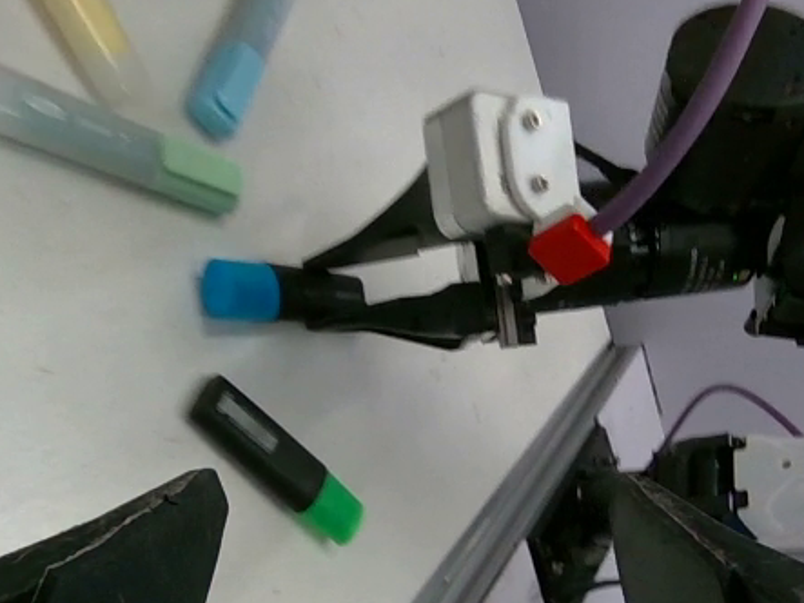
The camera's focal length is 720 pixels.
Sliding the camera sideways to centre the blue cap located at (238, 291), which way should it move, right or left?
Left.

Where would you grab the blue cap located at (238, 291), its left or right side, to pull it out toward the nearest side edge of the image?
Left.

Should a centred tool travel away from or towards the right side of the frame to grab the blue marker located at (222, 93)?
Away from.

